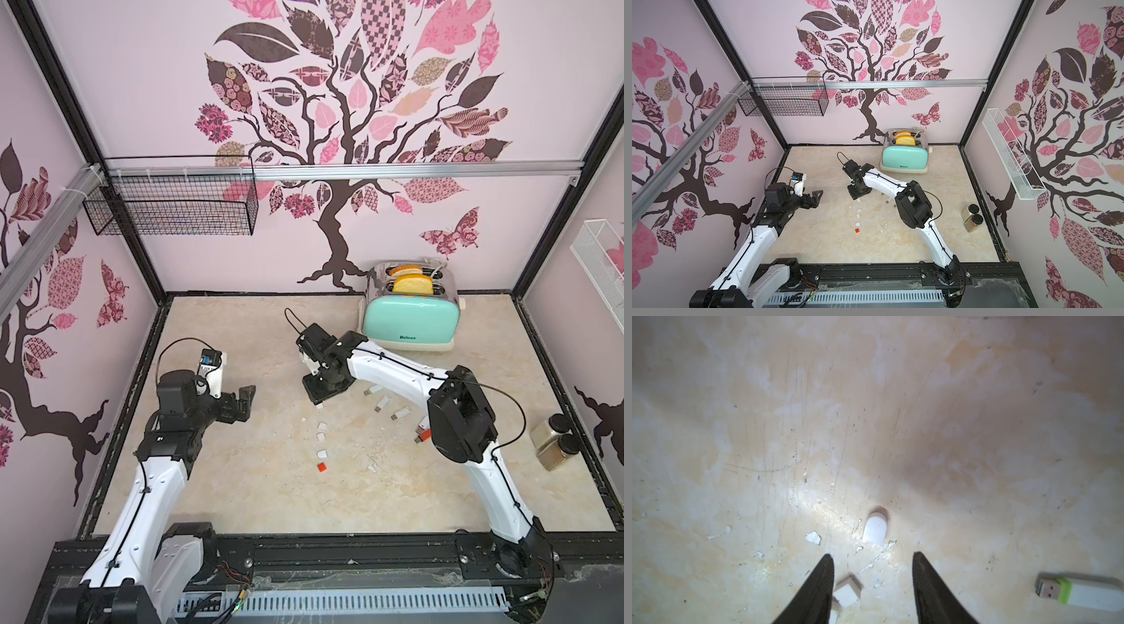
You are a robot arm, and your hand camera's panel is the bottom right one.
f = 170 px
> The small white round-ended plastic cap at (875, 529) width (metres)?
0.017
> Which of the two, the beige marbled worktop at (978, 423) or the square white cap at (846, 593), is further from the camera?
square white cap
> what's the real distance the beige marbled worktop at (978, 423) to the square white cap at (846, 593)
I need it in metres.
0.159
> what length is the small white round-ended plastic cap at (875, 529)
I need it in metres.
0.024
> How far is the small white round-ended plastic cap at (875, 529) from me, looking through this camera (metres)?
0.133
